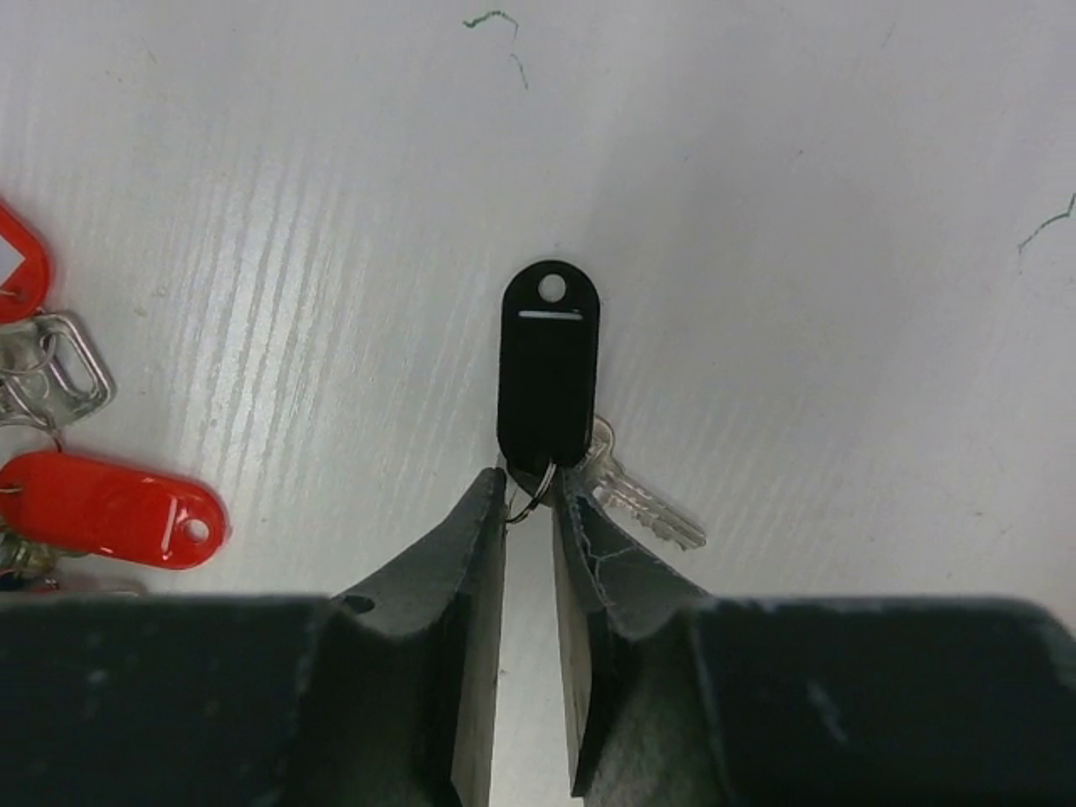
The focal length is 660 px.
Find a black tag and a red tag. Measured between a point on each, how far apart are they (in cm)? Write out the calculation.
Black tag: at (550, 310), depth ~ 14.7 cm
Red tag: at (61, 500), depth ~ 14.7 cm
Difference across the image ~ 11.9 cm
Depth difference = 14.7 - 14.7 = 0.0 cm
Distance = sqrt(difference across the image**2 + depth difference**2) = sqrt(11.9**2 + 0.0**2) = 11.9 cm
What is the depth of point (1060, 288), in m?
0.155
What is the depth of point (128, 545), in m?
0.150
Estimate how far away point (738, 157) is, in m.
0.144
